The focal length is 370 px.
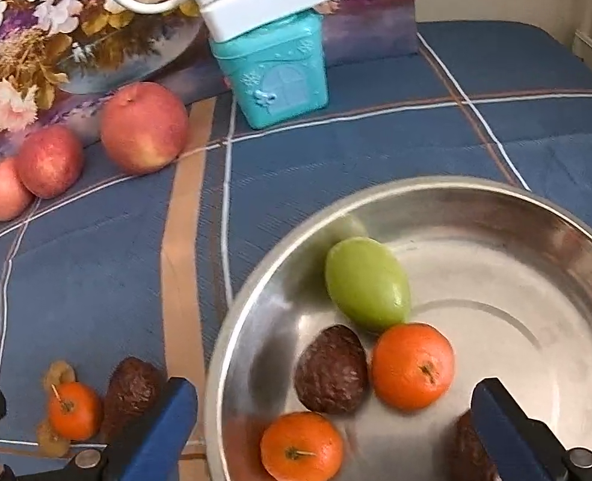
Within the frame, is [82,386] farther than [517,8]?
No

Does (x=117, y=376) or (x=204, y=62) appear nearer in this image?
(x=117, y=376)

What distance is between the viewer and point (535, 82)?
268mm

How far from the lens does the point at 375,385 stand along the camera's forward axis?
5.74 inches

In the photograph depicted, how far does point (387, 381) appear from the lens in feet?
0.46

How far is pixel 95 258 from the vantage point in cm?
24.8

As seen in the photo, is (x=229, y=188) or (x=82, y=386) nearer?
(x=82, y=386)

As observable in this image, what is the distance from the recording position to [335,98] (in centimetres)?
29.2

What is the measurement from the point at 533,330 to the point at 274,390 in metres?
0.14

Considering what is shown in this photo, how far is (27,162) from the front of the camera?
284mm

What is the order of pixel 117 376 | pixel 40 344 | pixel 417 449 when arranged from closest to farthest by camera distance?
1. pixel 417 449
2. pixel 117 376
3. pixel 40 344

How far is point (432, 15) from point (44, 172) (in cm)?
44.0

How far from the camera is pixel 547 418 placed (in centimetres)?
13.3

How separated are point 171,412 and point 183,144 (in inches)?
9.60

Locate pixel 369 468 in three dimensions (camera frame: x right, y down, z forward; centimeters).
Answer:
(3.2, 10.4, 14.3)

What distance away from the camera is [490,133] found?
23.9 centimetres

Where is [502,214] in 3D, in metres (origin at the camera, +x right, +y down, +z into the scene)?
(0.110, -0.016, 0.177)

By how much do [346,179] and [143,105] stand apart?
164 mm

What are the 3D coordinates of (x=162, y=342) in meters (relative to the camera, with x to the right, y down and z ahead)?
(-0.080, 0.057, 0.201)

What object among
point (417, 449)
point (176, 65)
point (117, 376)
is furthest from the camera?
point (176, 65)

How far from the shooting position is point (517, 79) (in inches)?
10.77

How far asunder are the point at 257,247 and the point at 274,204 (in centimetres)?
3.2

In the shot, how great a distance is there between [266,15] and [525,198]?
201mm
